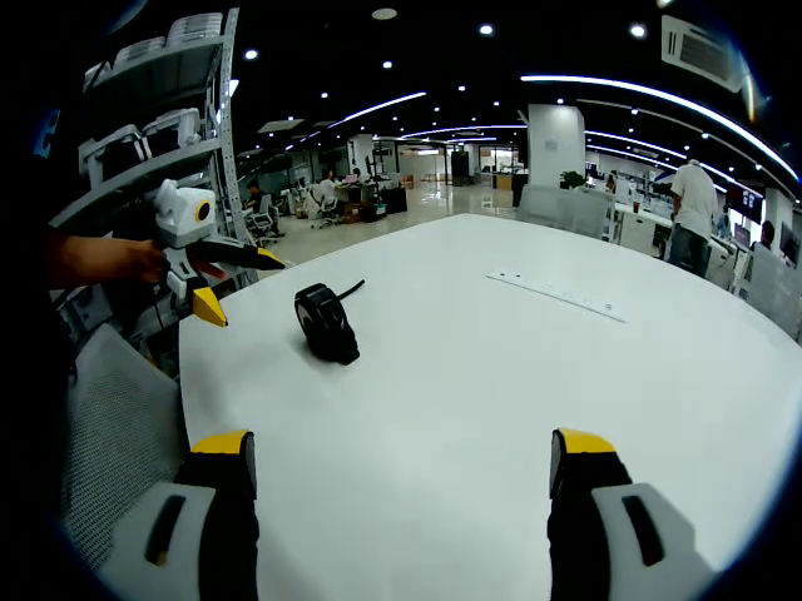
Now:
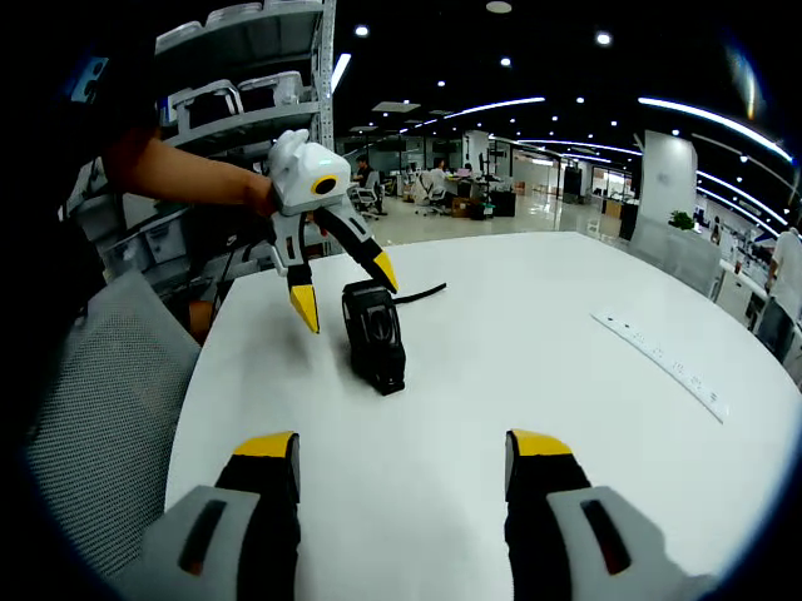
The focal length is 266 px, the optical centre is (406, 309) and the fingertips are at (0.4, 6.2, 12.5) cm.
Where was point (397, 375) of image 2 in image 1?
[352, 347]
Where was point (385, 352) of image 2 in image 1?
[339, 333]
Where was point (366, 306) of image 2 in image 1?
[319, 301]
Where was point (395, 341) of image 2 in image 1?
[344, 323]
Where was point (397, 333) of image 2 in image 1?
[345, 317]
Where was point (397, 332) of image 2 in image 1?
[344, 316]
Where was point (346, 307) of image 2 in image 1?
[302, 308]
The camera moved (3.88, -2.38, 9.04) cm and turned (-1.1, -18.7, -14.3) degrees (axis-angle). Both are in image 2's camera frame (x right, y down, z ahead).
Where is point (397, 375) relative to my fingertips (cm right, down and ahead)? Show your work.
Match in image 1: (352, 347)
Lens distortion: small
With the camera's turn undone = (352, 347) rotated by (1.1, 18.7, 14.3) degrees = (432, 338)
Shift in y = 338 − 375 = -37 px
Pixels from centre = 338 − 309 = 29 px
Depth = (focal length × move down − pixels from centre × move ahead) ÷ shift = (266 × (-2.38) − 29 × 9.04) ÷ (-37) = (-633.08 − 262.16) ÷ (-37) = -895.24 ÷ (-37) = 24.2 cm
Right of the camera = (x − centre x) × depth ÷ focal length = (397 − 406) × 24.2 ÷ 266 = -0.8 cm
Down from the camera = (y − centre y) × depth ÷ focal length = (375 − 309) × 24.2 ÷ 266 = 6.0 cm
From the fingertips = (right, down, depth) − fingertips = (-0.8, 6.0, 24.2) − (0.4, 6.2, 12.5) = (-1.2, -0.2, 11.7) cm
Between the fingers? no
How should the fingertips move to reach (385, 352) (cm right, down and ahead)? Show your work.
Match in image 1: (339, 333)
Lens distortion: small
With the camera's turn undone = (339, 333) rotated by (1.1, 18.7, 14.3) degrees = (423, 321)
Shift in x = 423 − 385 = 38 px
Pixels from centre = 423 − 406 = 17 px
Depth = (focal length × move right − pixels from centre × move ahead) ÷ shift = (266 × 3.88 − 17 × 9.04) ÷ 38 = (1032.08 − 153.68) ÷ 38 = 878.4 ÷ 38 = 23.1 cm
Right of the camera = (x − centre x) × depth ÷ focal length = (385 − 406) × 23.1 ÷ 266 = -1.8 cm
Down from the camera = (y − centre y) × depth ÷ focal length = (352 − 309) × 23.1 ÷ 266 = 3.7 cm
From the fingertips = (right, down, depth) − fingertips = (-1.8, 3.7, 23.1) − (0.4, 6.2, 12.5) = (-2.2, -2.5, 10.6) cm
Between the fingers? no
